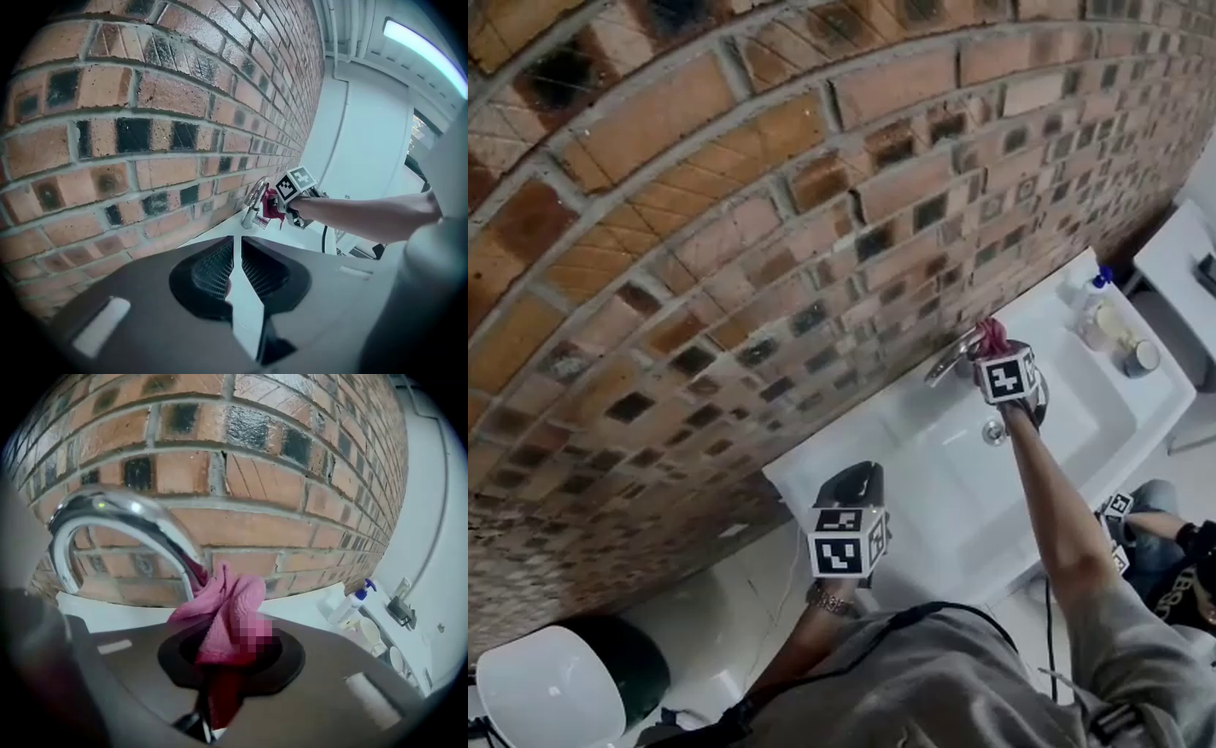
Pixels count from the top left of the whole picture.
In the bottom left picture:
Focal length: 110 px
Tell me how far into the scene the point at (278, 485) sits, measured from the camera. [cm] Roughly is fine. 12 centimeters
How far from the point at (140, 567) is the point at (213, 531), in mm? 123 millimeters
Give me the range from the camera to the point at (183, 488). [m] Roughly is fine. 0.10 meters
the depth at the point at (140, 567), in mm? 134 millimeters
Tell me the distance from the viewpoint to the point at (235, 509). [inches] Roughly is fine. 5 inches
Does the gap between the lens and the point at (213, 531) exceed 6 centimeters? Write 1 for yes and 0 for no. 1
